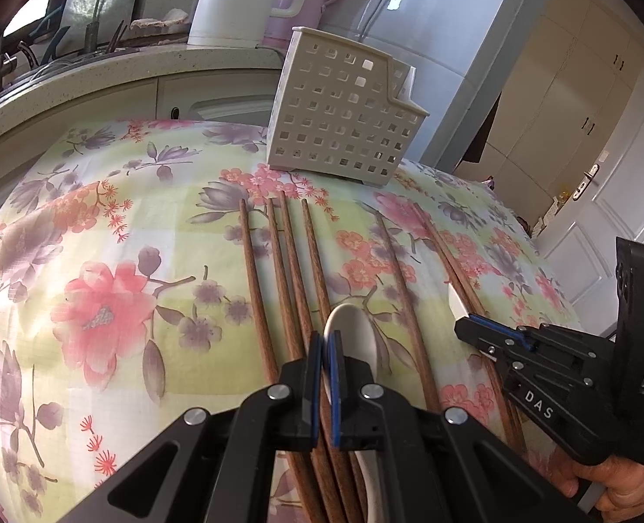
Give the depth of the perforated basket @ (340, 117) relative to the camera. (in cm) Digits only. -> 23.0
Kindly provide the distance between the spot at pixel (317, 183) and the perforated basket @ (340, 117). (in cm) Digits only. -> 7.3
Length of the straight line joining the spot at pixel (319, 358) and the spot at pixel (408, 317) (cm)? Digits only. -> 11.0
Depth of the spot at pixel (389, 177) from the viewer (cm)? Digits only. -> 29.8
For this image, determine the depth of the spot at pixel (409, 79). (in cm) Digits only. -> 25.6
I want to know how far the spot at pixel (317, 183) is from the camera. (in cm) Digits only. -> 27.1
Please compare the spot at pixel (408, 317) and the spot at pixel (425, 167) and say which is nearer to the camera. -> spot at pixel (408, 317)
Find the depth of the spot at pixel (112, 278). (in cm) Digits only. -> 13.6
